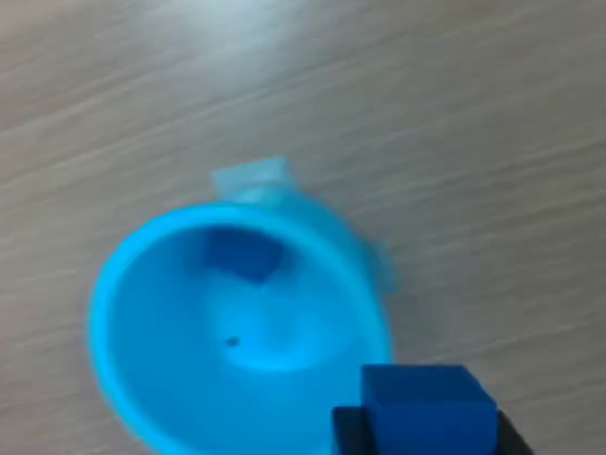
<question>Can you tell how far the spot at (x=605, y=25) is from the camera?</question>
<answer>roughly 0.246 m</answer>
<question>I'd like to know the distance between the spot at (x=278, y=231) and the spot at (x=488, y=21).</question>
<answer>roughly 0.118 m</answer>
<question>Distance of the spot at (x=49, y=402) from the lens?</question>
<answer>roughly 0.325 m</answer>
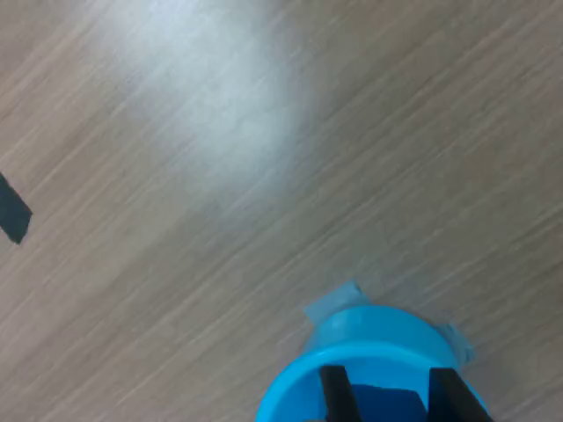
<question>Can you tell how far the spot at (x=432, y=38) is from the camera?</question>
<answer>roughly 0.260 m</answer>
<question>I'd like to know the distance between the spot at (x=40, y=225) and the spot at (x=124, y=97).</question>
<answer>roughly 0.093 m</answer>
<question>Distance of the spot at (x=126, y=355) from the lens?</question>
<answer>roughly 0.322 m</answer>
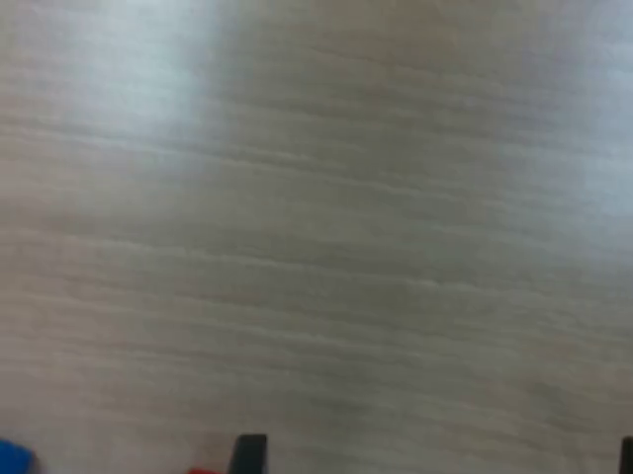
<question>Can you tell how far the spot at (x=322, y=128) is from the camera?</question>
<answer>roughly 0.228 m</answer>
<question>I'd like to know the distance between the spot at (x=121, y=18) and the spot at (x=230, y=259).</question>
<answer>roughly 0.097 m</answer>
<question>Distance of the spot at (x=230, y=259) from the lens?</question>
<answer>roughly 0.232 m</answer>
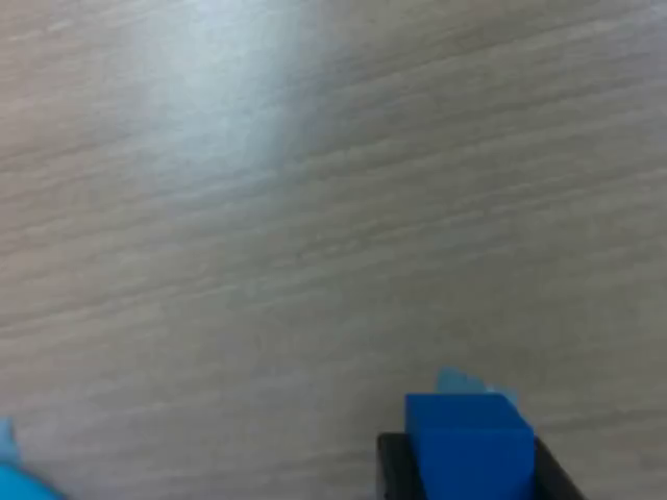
<question>Can you tell how far the spot at (x=28, y=321) is from the camera?</question>
<answer>roughly 0.197 m</answer>
<question>I'd like to know the distance between the spot at (x=24, y=290) and the spot at (x=129, y=33).</question>
<answer>roughly 0.083 m</answer>
<question>Distance of the spot at (x=134, y=218) from the lens?</question>
<answer>roughly 0.189 m</answer>
